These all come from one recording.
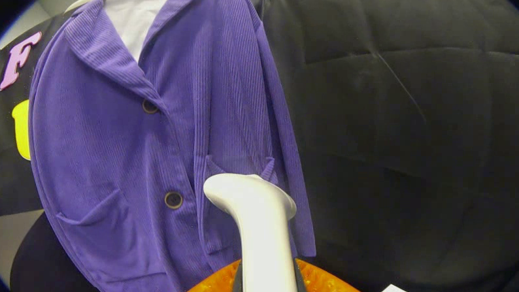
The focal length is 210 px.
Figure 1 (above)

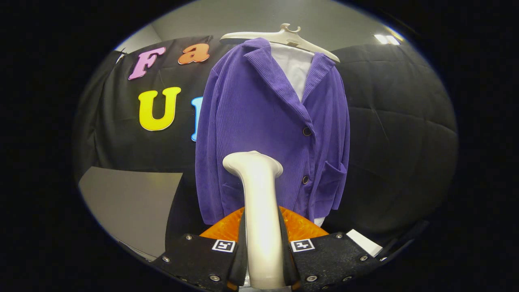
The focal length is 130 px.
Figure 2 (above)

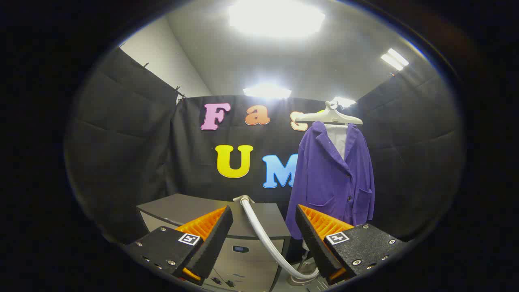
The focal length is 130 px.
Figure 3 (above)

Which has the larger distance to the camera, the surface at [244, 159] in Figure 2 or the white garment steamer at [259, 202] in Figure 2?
The surface at [244, 159] in Figure 2 is further.
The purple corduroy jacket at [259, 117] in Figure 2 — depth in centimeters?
It's 24.9cm away.
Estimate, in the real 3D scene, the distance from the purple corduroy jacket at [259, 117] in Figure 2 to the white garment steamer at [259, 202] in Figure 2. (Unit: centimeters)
It comes to 18.7cm.
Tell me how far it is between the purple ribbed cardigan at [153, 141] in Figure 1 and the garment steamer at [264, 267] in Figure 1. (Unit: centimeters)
Best guess: 19.0cm.
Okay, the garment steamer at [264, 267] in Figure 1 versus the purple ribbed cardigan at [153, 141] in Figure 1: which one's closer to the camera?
The garment steamer, it seems.
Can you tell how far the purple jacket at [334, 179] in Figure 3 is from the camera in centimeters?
Somewhere near 48.0cm.
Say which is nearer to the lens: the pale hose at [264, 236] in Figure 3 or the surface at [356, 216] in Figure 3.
It looks like the pale hose at [264, 236] in Figure 3 is nearer.
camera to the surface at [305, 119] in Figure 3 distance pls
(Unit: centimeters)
The camera is 59.7cm from the surface at [305, 119] in Figure 3.
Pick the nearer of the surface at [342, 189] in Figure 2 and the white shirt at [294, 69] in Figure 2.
The nearer one is the white shirt at [294, 69] in Figure 2.
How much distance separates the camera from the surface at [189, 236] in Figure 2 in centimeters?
I'd say 6.3cm.
